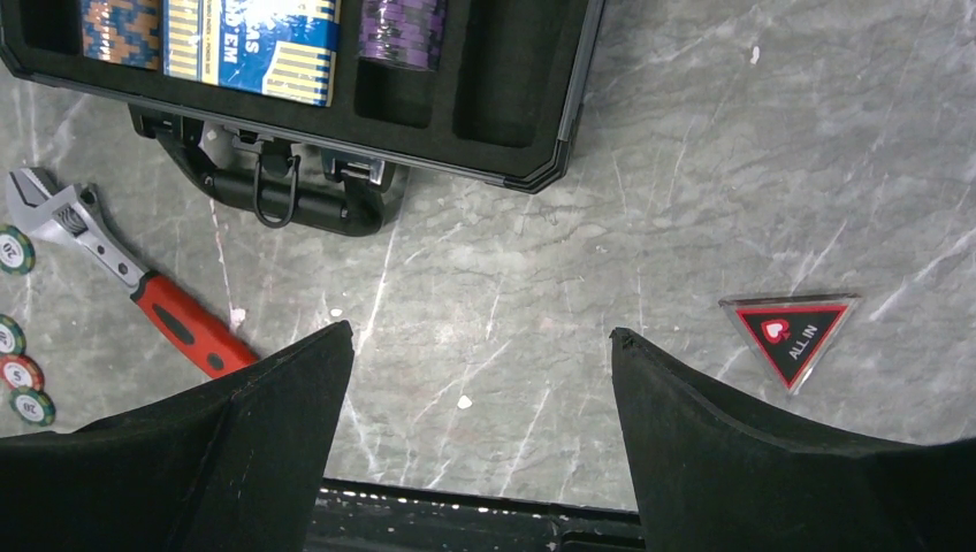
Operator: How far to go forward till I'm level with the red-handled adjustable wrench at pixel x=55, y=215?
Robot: Close to 17.6 cm.
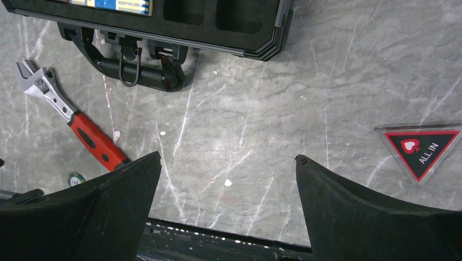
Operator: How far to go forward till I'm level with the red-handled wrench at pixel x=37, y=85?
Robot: Close to 18.9 cm.
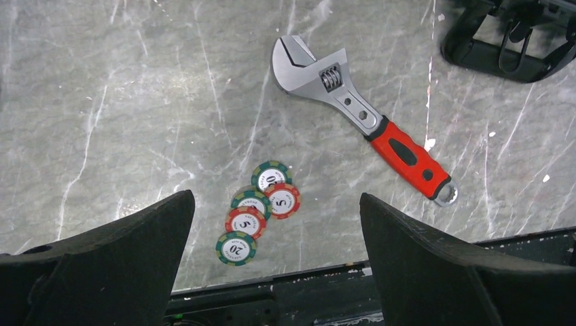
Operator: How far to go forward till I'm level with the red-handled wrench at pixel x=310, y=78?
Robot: Close to 14.2 cm.
